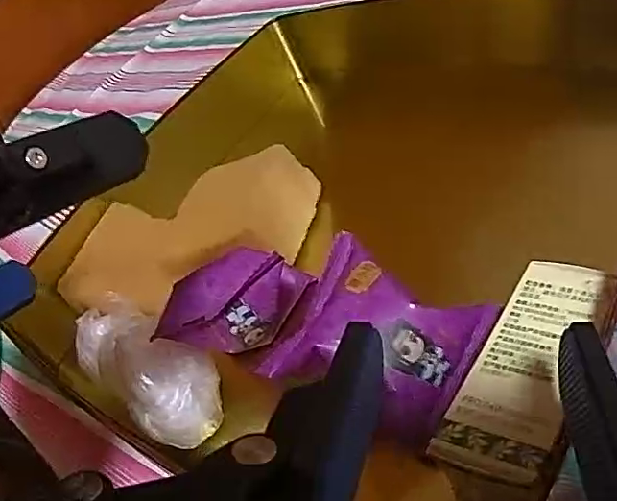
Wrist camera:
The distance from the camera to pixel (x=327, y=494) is 0.079 m.
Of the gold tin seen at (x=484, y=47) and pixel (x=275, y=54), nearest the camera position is the gold tin seen at (x=484, y=47).
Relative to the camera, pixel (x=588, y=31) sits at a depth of 0.266 m.
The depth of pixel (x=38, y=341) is 0.296 m.
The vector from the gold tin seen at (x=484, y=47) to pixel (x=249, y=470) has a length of 0.297 m.
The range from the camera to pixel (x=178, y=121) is 0.353 m.
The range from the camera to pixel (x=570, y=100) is 0.268 m.
